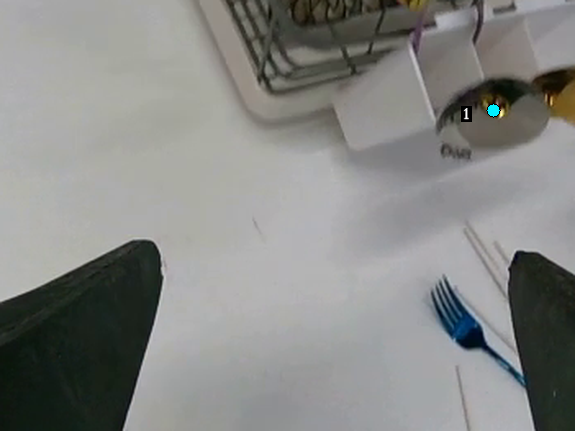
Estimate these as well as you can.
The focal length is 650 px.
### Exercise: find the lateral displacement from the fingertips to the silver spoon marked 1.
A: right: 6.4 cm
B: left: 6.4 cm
A: right: 6.4 cm

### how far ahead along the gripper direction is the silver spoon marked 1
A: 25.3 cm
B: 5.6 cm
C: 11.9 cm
C: 11.9 cm

